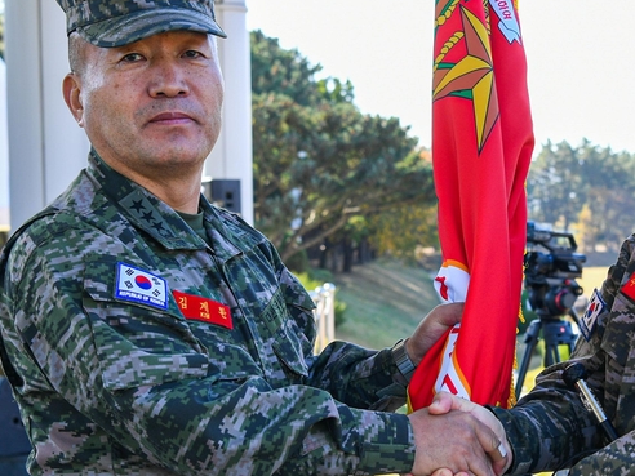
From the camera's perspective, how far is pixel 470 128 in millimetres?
2306

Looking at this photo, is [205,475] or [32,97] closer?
[205,475]

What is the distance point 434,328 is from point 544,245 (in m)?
1.99

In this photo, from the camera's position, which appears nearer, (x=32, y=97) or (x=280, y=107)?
(x=32, y=97)

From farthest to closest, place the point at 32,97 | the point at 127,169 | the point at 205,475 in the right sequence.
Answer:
the point at 32,97, the point at 127,169, the point at 205,475

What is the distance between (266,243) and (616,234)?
38.9 m

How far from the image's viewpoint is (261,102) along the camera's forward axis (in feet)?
88.1

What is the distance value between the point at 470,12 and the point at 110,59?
0.78 metres

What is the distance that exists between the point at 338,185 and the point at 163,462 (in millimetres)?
26030

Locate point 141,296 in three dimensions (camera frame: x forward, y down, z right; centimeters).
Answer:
(185, 10, -29)

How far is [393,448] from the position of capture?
5.95 feet

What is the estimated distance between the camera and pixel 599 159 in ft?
133

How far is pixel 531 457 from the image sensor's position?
2079 mm

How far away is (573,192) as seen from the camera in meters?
40.5

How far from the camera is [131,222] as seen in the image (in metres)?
1.99

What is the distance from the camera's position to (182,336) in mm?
1877

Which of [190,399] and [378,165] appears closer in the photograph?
[190,399]

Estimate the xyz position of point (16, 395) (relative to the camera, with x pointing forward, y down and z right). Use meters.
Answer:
(2.04, 0.29, -0.55)

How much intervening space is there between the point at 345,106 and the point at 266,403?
2797 centimetres

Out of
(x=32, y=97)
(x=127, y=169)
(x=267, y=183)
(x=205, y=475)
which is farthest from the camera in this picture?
(x=267, y=183)

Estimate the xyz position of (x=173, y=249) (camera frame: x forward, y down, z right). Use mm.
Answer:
(1983, 22, -255)

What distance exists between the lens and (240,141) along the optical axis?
10.7 m

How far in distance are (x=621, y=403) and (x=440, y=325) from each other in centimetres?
43
